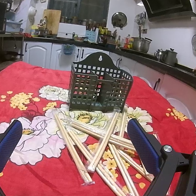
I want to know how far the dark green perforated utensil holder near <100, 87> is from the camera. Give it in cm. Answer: 36.4 centimeters
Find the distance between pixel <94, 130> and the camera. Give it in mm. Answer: 273 millimeters
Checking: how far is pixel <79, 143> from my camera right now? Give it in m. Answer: 0.236 meters
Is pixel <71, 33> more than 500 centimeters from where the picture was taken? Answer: no
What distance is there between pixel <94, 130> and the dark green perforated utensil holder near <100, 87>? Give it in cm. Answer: 13.5 centimeters
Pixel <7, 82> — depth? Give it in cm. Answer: 38.8 centimeters
